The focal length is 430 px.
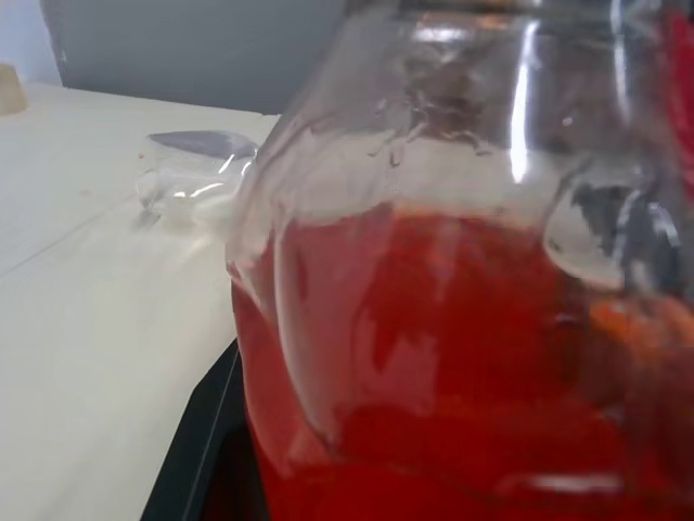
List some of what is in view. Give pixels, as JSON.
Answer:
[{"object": "red drink", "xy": [434, 369]}, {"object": "wine glass", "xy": [194, 173]}]

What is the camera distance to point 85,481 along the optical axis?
154 mm

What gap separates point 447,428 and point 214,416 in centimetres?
4.6

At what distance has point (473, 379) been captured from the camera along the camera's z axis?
0.100 meters

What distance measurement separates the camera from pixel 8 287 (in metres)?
0.246

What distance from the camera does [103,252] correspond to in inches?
11.02

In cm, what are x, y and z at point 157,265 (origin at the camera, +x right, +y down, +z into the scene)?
(-12.1, 0.2, 27.0)

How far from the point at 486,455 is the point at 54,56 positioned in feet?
2.907

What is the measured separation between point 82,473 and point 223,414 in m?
0.132

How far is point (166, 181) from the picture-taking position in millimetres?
295

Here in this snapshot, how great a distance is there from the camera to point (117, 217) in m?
0.316

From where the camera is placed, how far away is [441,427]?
0.277ft

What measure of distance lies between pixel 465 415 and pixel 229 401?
48mm

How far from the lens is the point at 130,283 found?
0.254 m

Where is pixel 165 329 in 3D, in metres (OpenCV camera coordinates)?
(-0.095, 0.035, 0.222)
